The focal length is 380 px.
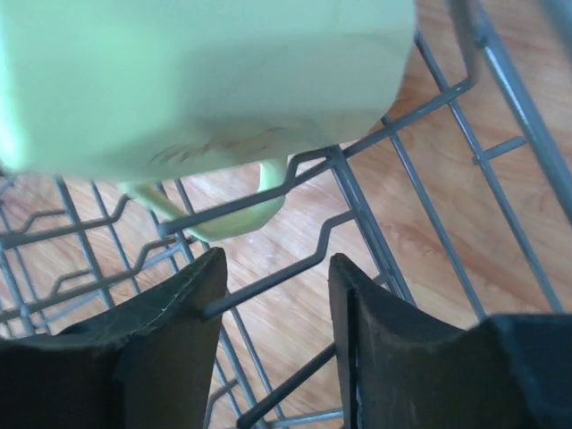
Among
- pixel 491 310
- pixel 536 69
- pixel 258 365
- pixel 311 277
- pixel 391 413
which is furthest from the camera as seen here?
pixel 258 365

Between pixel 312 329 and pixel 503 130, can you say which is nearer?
pixel 503 130

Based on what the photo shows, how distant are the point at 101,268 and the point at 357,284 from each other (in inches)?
10.73

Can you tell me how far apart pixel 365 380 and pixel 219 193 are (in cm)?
18.6

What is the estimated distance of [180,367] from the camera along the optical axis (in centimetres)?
9.4

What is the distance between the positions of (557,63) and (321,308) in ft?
0.547

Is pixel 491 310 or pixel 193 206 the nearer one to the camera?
pixel 491 310

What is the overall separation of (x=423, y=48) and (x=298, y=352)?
0.184 meters

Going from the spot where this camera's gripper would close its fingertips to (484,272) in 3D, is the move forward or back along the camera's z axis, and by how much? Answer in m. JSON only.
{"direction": "forward", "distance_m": 0.034}

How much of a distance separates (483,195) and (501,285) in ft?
0.144

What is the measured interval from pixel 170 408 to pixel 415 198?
150 millimetres

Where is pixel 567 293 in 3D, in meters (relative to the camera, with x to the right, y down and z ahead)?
(0.126, 0.035, 0.168)

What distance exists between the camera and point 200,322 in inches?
4.43

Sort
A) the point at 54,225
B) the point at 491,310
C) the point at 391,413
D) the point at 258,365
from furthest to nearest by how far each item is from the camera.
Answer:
1. the point at 54,225
2. the point at 258,365
3. the point at 491,310
4. the point at 391,413

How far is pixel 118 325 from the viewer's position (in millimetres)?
78

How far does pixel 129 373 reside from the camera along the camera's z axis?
0.066m

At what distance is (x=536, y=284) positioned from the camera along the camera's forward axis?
173 mm

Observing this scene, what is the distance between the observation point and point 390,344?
0.060 meters

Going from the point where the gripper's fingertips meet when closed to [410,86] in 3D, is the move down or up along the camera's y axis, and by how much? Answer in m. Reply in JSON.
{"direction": "up", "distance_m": 0.081}

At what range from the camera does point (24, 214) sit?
355 millimetres

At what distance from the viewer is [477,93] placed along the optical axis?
17.5cm

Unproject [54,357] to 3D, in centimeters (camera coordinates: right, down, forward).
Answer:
(-2.8, 1.7, 4.6)

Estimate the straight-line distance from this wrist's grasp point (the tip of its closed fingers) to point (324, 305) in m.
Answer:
0.088

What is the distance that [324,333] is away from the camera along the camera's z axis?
0.228m

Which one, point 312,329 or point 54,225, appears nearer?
point 312,329

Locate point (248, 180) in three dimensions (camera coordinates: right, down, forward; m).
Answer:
(-0.023, -0.021, 0.239)

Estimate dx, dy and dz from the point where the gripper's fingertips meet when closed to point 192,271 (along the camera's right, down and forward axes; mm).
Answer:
(-25, 0, -30)
